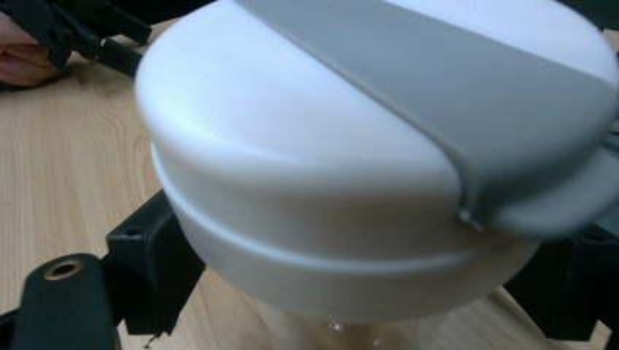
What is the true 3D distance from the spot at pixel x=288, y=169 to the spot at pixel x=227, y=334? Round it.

approx. 5 inches

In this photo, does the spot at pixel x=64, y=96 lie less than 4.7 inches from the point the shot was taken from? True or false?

false

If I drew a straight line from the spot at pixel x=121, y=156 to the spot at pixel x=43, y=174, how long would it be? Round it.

approx. 2 inches

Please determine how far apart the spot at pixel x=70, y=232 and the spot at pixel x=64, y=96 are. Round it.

approx. 7 inches

